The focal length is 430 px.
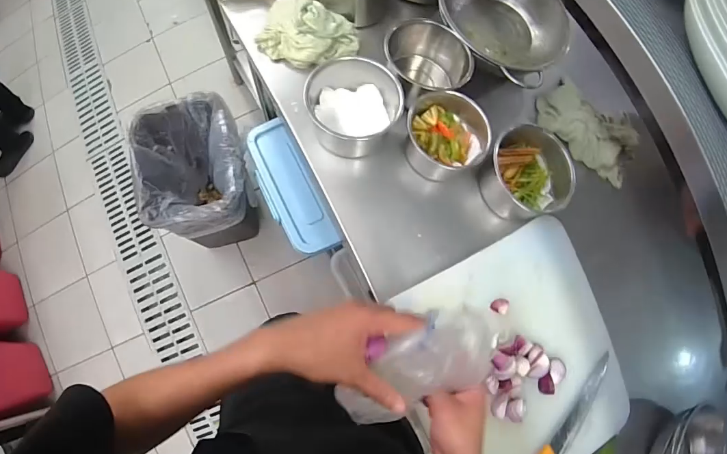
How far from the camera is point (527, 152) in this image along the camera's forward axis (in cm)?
65.2

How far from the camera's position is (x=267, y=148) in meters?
1.065

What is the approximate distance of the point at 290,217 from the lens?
3.449 feet

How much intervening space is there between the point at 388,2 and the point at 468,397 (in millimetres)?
660

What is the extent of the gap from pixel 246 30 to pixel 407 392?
2.127ft

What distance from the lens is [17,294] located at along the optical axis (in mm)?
1267

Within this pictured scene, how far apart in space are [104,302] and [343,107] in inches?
49.01

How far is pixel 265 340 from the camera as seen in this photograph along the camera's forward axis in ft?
1.110

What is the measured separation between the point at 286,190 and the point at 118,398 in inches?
31.82

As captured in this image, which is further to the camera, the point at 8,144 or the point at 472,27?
the point at 8,144

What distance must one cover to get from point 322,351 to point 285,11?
61.9 cm

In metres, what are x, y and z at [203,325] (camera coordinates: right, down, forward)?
(-0.555, 0.344, 1.378)

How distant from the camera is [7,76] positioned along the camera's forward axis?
153.7 cm

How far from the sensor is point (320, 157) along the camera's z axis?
2.173 ft

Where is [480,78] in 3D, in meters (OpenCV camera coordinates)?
(0.231, -0.282, 0.754)

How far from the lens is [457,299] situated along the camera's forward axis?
23.16 inches

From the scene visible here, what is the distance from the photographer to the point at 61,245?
4.566ft

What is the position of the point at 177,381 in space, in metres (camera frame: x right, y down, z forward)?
(-0.152, 0.128, 0.311)

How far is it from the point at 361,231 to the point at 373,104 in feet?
0.675
